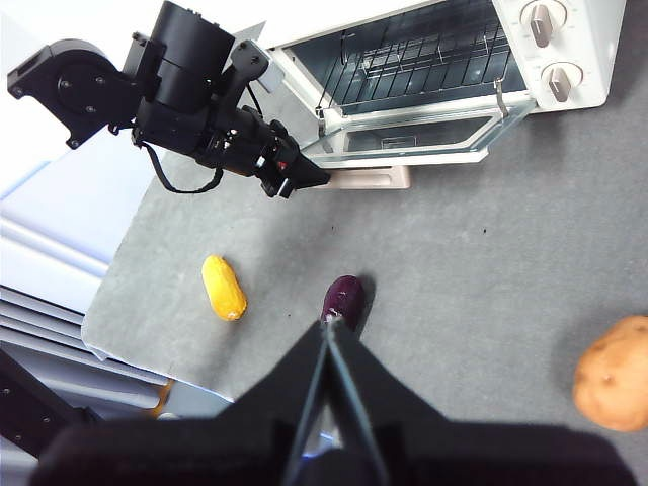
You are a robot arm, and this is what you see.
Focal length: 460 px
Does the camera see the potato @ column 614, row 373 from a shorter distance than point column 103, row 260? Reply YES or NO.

YES

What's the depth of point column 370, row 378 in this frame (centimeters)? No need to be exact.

9 centimeters, roughly.

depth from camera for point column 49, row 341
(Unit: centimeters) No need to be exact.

I'd estimate 148 centimeters.

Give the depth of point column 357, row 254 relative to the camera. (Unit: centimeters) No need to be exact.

60 centimeters or so.

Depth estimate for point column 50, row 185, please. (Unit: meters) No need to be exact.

Point column 50, row 185 sits about 1.42 meters away.

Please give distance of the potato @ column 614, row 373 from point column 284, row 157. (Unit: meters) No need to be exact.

They're about 0.35 meters apart.

